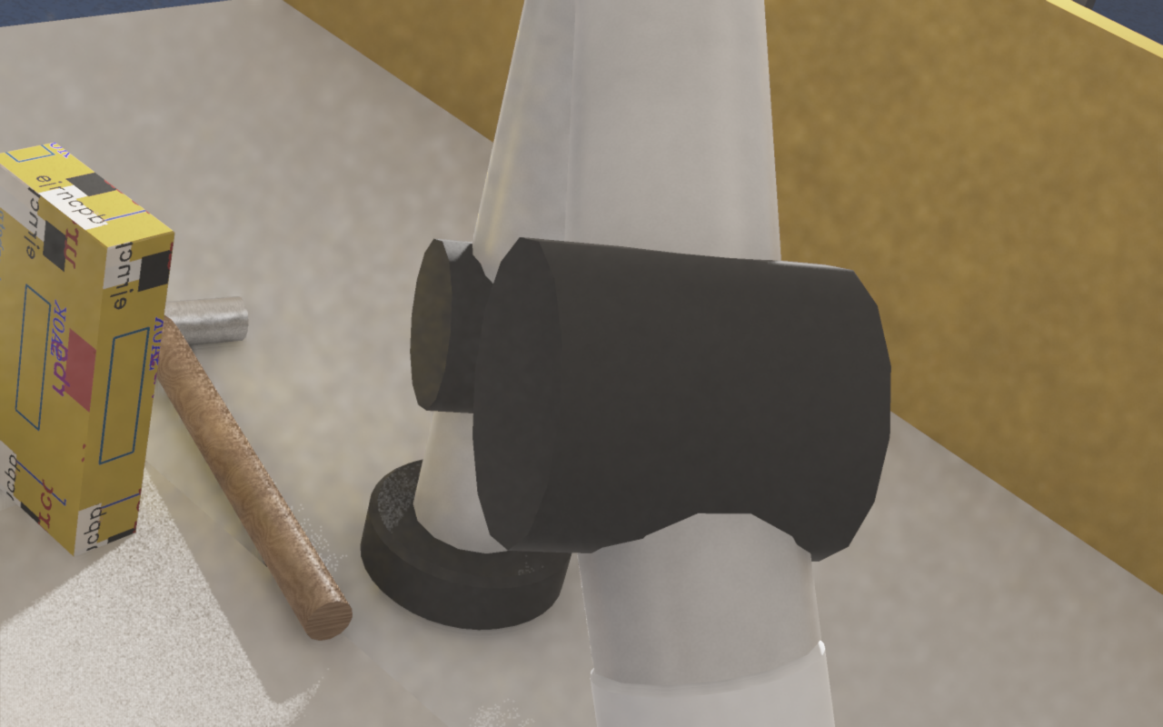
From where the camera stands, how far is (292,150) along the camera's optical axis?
1.340 m

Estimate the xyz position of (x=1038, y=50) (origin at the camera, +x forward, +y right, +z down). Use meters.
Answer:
(1.082, 0.269, -0.185)

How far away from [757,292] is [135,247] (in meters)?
0.433

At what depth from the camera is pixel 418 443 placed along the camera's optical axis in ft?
3.492

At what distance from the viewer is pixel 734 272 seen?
487mm

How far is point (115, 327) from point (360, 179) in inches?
19.41

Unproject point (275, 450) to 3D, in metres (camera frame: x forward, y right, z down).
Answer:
(1.027, -0.171, 0.049)

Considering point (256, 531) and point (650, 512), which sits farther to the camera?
point (256, 531)

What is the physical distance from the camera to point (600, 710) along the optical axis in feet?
1.647

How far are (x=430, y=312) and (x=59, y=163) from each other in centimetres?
19.0

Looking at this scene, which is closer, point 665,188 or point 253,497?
point 665,188

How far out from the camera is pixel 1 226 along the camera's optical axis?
87.5 centimetres

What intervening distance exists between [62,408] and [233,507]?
0.117 metres

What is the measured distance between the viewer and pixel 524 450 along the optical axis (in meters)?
0.476

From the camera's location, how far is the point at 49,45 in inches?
54.89

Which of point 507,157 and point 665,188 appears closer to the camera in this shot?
point 665,188

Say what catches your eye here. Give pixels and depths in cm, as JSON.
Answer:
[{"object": "hammer", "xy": [243, 463], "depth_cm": 96.6}]

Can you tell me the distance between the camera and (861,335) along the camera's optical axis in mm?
482
